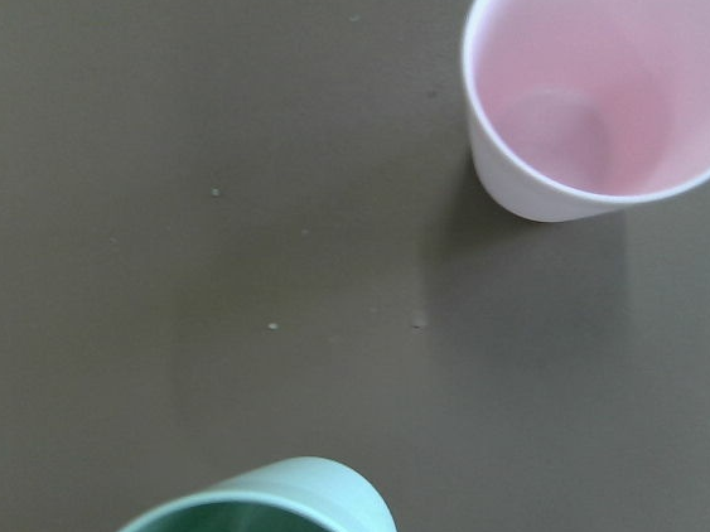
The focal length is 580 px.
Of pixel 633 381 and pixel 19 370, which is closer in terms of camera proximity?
pixel 633 381

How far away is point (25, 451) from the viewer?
24.1 cm

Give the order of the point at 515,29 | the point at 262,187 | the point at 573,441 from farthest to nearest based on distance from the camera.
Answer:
the point at 262,187 > the point at 573,441 > the point at 515,29

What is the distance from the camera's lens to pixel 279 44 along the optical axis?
249mm

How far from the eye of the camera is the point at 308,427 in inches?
9.05

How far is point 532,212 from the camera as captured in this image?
0.210 meters

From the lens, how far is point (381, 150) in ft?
0.784

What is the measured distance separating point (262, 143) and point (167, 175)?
0.142 ft

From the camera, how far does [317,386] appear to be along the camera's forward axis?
0.231 meters

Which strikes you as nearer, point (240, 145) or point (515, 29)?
point (515, 29)

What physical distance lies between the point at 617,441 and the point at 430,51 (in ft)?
0.558

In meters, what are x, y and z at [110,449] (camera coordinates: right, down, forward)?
(-0.100, 0.075, 0.237)

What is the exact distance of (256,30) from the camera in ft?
0.822

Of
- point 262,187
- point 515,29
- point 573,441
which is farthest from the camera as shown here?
point 262,187

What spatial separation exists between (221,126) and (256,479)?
0.470ft

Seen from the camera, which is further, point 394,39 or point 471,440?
point 394,39

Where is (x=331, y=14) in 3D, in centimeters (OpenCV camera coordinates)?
(-1.0, -10.6, 24.8)

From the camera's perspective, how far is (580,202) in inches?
6.17

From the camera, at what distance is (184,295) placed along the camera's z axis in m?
0.241

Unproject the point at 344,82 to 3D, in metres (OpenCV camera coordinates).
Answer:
(-0.004, -0.076, 0.244)

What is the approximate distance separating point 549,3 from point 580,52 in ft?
0.112

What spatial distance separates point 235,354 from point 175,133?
0.098m

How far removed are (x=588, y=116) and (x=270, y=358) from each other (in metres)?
0.158
